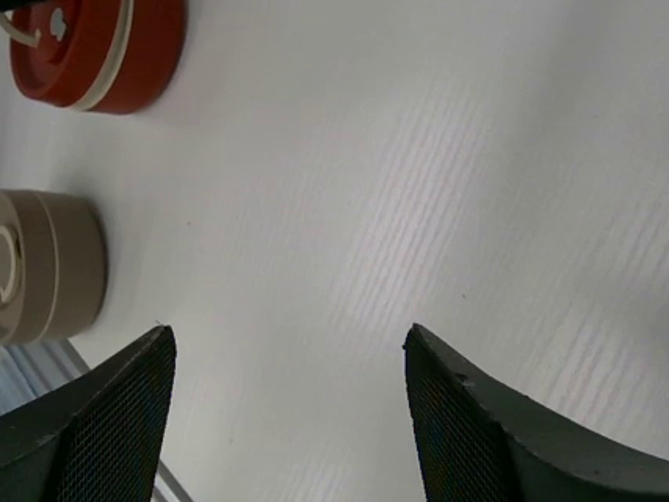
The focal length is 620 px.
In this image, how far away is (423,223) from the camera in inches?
10.47

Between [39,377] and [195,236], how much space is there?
257mm

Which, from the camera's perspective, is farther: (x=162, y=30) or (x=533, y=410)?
(x=162, y=30)

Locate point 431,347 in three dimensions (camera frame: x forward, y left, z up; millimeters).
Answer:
(127, -20, -20)

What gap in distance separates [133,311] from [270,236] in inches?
5.93

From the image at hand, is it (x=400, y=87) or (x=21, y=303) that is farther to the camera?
(x=21, y=303)

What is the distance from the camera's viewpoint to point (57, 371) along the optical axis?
0.502 meters

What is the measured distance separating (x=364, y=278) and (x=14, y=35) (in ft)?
0.873

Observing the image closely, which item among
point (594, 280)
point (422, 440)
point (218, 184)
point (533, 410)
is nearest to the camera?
point (533, 410)

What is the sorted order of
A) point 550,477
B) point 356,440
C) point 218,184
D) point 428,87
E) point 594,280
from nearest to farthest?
point 550,477, point 594,280, point 428,87, point 356,440, point 218,184

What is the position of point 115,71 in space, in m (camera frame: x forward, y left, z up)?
(0.358, 0.130, 0.107)

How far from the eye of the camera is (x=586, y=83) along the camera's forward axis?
8.67 inches

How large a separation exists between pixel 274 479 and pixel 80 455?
0.264m

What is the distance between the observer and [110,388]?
0.323ft

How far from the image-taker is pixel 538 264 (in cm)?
23.2

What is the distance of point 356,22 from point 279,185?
90mm

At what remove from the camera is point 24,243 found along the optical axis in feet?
1.330

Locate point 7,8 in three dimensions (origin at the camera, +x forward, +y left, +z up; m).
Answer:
(0.346, 0.191, 0.141)

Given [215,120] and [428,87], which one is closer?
[428,87]

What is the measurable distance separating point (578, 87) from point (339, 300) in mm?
140

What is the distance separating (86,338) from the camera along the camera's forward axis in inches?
18.53

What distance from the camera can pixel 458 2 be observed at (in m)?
0.254

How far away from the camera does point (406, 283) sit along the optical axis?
27.2 cm
